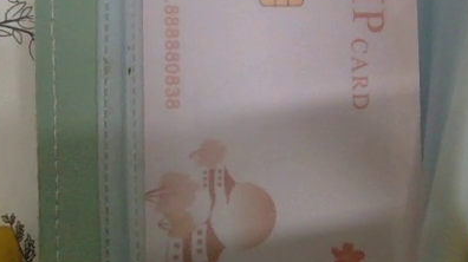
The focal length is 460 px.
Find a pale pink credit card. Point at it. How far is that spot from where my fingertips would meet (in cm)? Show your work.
Where the fingertips would meet: pixel (248, 245), depth ~ 9.4 cm
Pale pink credit card: pixel (280, 46), depth ~ 9.2 cm
Ahead = object depth - fingertip depth = 9.2 - 9.4 = -0.2 cm
Right of the fingertips ~ 0.6 cm
Down from the fingertips ~ -4.0 cm
Total distance = sqrt(ahead**2 + right**2 + down**2) = sqrt((-0.2)**2 + 0.6**2 + (-4.0)**2) = 4.0 cm
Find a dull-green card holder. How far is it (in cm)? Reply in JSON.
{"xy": [78, 195], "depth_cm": 9.1}
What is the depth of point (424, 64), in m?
0.10
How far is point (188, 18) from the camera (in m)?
0.09
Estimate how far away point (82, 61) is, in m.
0.09
